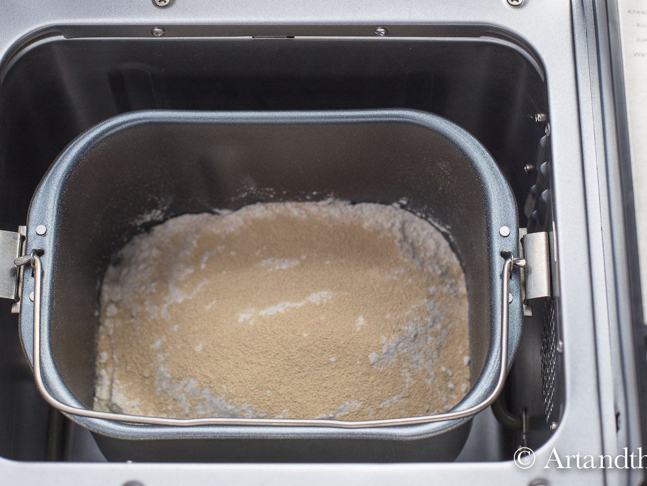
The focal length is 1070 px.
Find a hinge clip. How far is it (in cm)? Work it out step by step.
Position in the image: (534, 267)
Edges: (532, 316), (534, 232)
Size in the image = √((534 − 532)² + (316 − 232)²) = 84 px
Physical size ≈ 3.3 cm
Depth = focal length × physical size / size in the image = 1070 × 3.3 / 84 = 42.0 cm
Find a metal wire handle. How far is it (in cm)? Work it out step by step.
Position in the image: (267, 423)
Edges: (35, 377), (503, 377)
Size in the image = 503 − 35 = 468 px
Physical size ≈ 17.2 cm
Depth = focal length × physical size / size in the image = 1070 × 17.2 / 468 = 39.3 cm
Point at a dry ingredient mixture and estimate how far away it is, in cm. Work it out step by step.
Position in the image: (286, 317)
Edges: (100, 323), (466, 308)
Size in the image = √((466 − 100)² + (323 − 308)²) = 366 px
Physical size ≈ 16.8 cm
Depth = focal length × physical size / size in the image = 1070 × 16.8 / 366 = 49.1 cm
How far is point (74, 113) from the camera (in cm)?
47.8
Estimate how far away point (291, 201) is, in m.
0.519
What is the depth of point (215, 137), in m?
0.470
